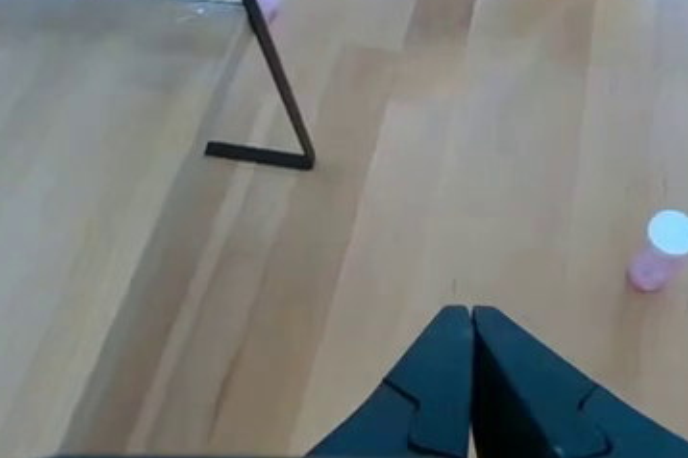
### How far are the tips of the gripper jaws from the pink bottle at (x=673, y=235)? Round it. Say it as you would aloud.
Twenty-five centimetres.

